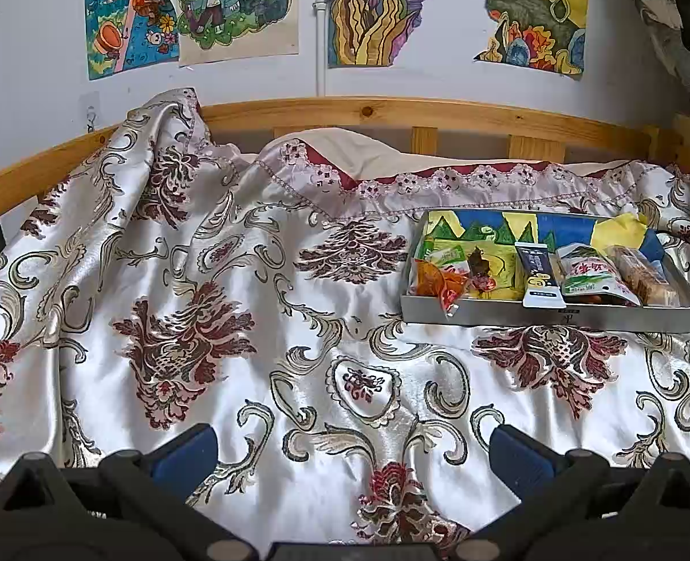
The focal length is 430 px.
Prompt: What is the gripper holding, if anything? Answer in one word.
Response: Nothing

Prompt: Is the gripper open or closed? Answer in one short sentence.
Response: The gripper is open.

Prompt: Tell me the distance from the viewpoint to the brown bar at x=642, y=274. A rough figure will do.
Response: 43 centimeters.

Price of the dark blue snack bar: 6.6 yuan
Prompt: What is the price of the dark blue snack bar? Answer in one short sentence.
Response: The dark blue snack bar costs 6.6 yuan.

Prompt: The silky floral bedspread at x=236, y=293 — depth? A rough figure will do.
Response: 43 centimeters.

Prompt: What depth would a depth sensor at the camera report for the shallow grey box at x=551, y=317? A rough figure will do.
Response: 42 centimeters.

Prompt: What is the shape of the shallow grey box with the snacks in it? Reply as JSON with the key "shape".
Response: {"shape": "rectangular"}

